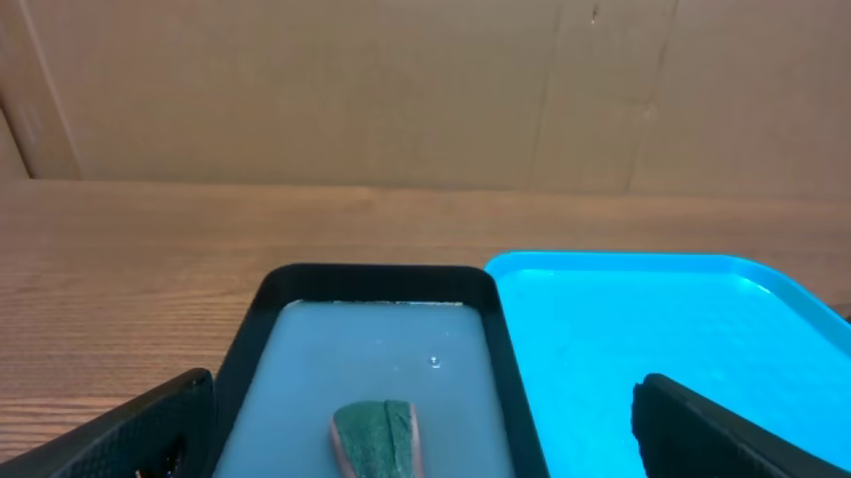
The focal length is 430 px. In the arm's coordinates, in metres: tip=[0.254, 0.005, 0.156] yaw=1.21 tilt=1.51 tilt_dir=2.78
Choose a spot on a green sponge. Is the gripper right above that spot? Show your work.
Green sponge: pixel (374, 425)
Going straight down, the gripper lands: below the image
Offset right in the image ≈ -0.023 m
Offset up in the image ≈ 0.095 m
Image right, in the arm's axes = (cos(yaw), sin(yaw)) = (cos(1.21), sin(1.21)) = (0.353, 0.936)
Image up, in the arm's axes = (-sin(yaw), cos(yaw)) = (-0.936, 0.353)
Move = offset right × image right + offset up × image up = -0.023 × (0.353, 0.936) + 0.095 × (-0.936, 0.353) = (-0.097, 0.012) m
New position = tip + move = (0.254, 0.005) + (-0.097, 0.012) = (0.157, 0.017) m
Distance to move = √((-0.097)² + 0.012²) = 0.098 m
Lined up (within 0.02 m)? 0.098 ≥ 0.02, so no
